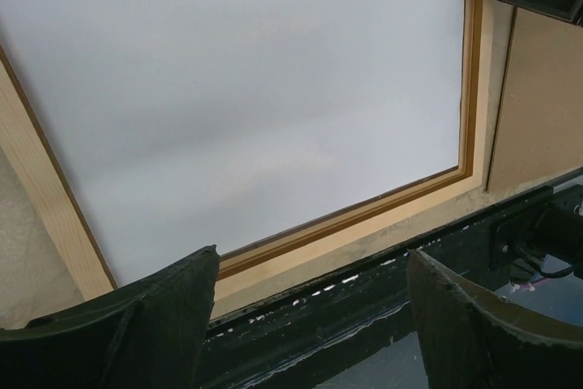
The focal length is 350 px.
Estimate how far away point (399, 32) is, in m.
0.27
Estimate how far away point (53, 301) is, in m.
0.20
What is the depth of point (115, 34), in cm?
17.8
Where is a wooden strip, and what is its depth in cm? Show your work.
Location: (7, 113)
Endpoints: (13, 168), (49, 150)
Apparent size = √((49 − 13)² + (168 − 150)²) = 40 px
Physical size ≈ 1.9 cm
Depth = focal length × physical size ÷ apparent size = 350 × 1.9 ÷ 40 = 16.6 cm
